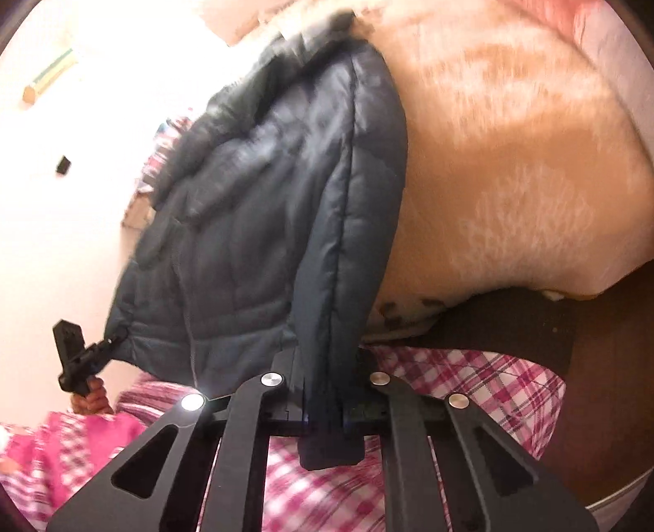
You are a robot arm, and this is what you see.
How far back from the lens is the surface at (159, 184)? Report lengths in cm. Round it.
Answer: Approx. 41 centimeters.
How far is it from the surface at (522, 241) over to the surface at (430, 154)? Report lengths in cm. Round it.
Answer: Approx. 8 centimeters.
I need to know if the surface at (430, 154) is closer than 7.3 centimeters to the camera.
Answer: No.
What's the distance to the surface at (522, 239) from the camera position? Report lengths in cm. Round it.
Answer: Approx. 12 centimeters.
